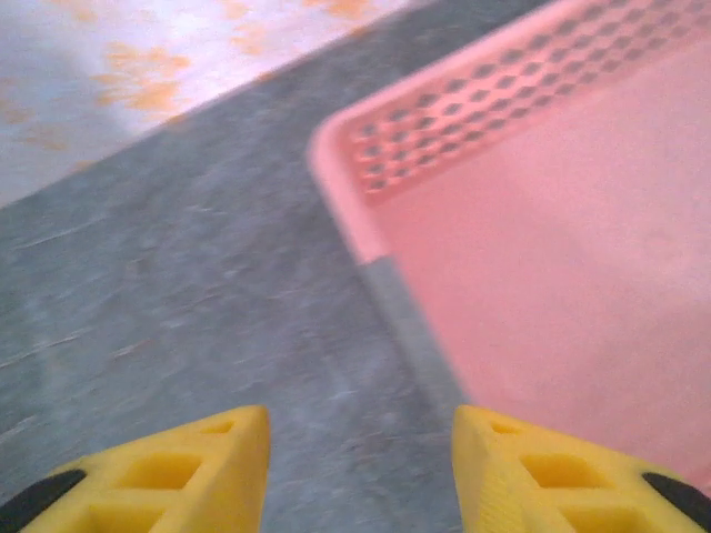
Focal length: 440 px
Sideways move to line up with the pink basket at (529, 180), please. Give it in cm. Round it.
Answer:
10 cm right
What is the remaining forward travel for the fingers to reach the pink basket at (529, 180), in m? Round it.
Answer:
0.18 m
